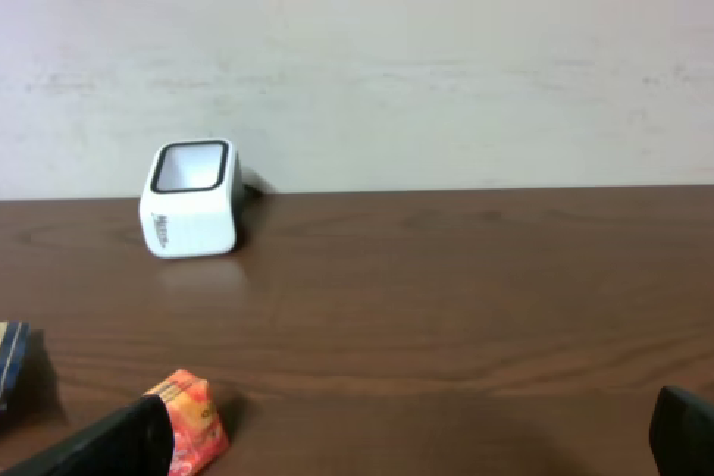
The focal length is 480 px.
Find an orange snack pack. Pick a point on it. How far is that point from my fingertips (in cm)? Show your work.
Where the fingertips would meet: pixel (401, 437), depth ≈ 9.5 cm
Orange snack pack: pixel (182, 391), depth ≈ 24.8 cm
Ahead = object depth − fingertip depth = 24.8 − 9.5 = 15.3 cm
Right of the fingertips ≈ -11.5 cm
Down from the fingertips ≈ 3.3 cm
Total distance = √(ahead² + right² + down²) = √(15.3² + (-11.5)² + 3.3²) = 19.4 cm
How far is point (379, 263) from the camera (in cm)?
45.1
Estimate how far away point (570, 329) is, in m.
0.359
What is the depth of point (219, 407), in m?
0.307
